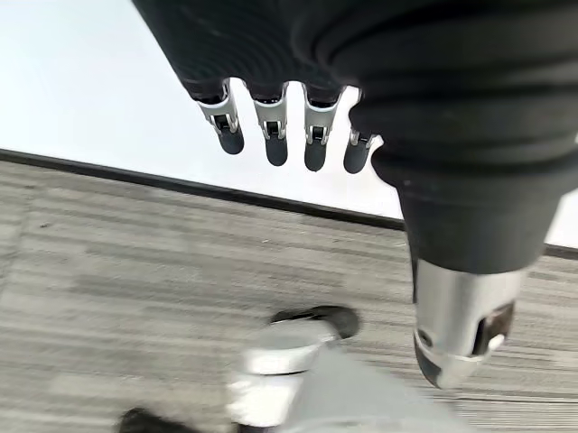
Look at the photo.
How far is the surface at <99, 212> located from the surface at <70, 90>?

22.5 cm

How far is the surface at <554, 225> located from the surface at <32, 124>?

97.2 cm

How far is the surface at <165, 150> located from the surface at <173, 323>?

31.9 cm

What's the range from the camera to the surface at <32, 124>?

48.1 cm

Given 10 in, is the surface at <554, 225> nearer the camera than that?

no

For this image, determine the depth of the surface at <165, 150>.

49.8 cm

